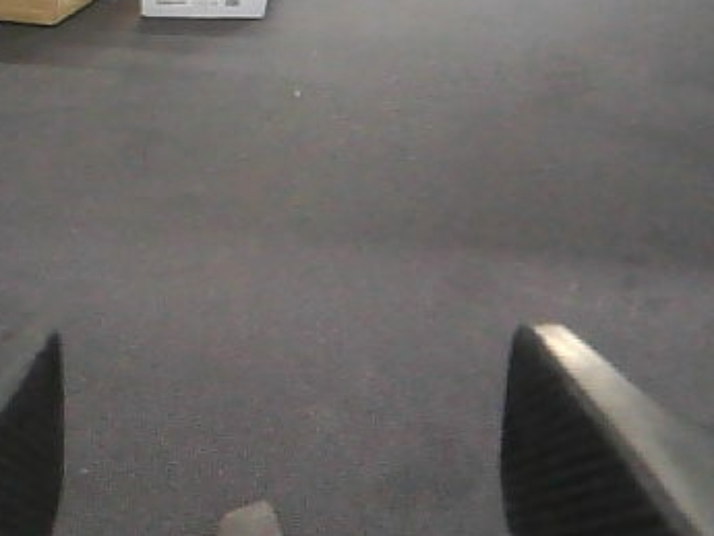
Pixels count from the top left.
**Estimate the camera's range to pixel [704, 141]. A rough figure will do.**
~86 centimetres.

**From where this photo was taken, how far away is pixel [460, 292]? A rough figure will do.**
~65 centimetres.

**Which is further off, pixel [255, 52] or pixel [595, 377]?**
Pixel [255, 52].

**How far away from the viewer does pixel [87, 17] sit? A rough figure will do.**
~111 centimetres.

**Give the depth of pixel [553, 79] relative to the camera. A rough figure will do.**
~98 centimetres.

